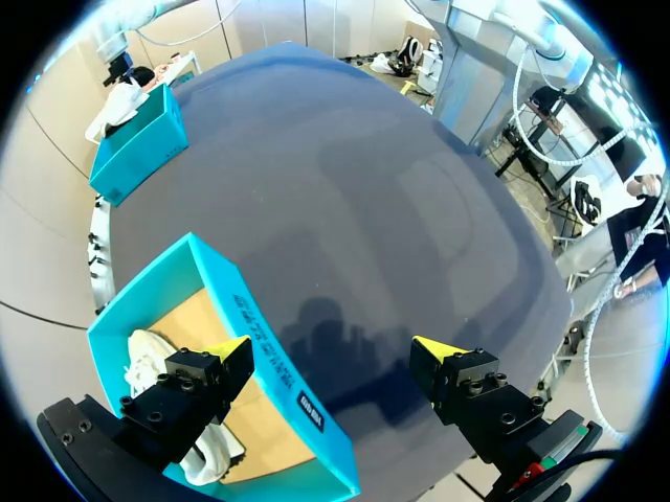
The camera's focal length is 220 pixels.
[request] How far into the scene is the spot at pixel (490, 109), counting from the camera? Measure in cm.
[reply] 55.0 cm
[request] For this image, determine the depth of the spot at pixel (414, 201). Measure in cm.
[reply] 40.8 cm
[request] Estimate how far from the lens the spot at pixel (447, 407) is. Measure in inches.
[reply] 2.5 in
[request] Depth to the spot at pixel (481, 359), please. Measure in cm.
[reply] 6.5 cm
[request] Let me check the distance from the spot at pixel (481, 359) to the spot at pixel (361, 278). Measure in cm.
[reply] 29.3 cm
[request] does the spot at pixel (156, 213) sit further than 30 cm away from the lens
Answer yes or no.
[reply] Yes
